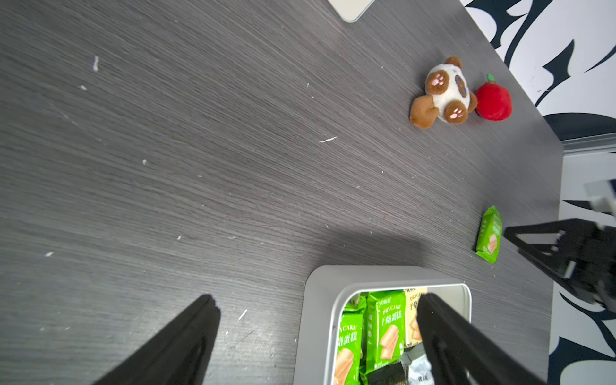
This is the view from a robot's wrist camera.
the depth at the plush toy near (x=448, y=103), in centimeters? The depth is 28.7 cm.
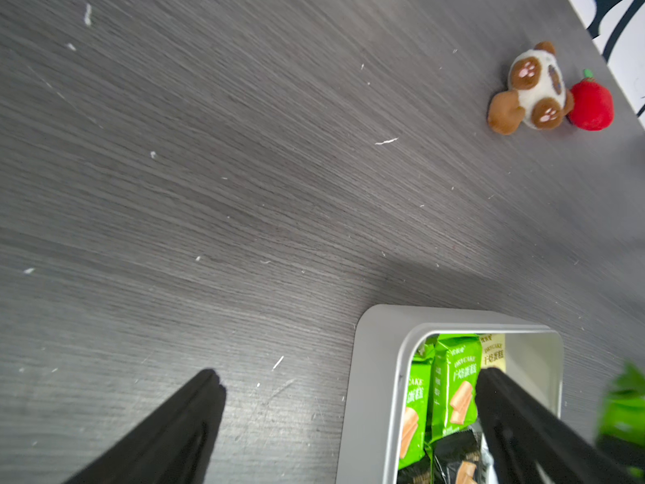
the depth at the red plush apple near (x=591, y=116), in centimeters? The depth is 35.1 cm.
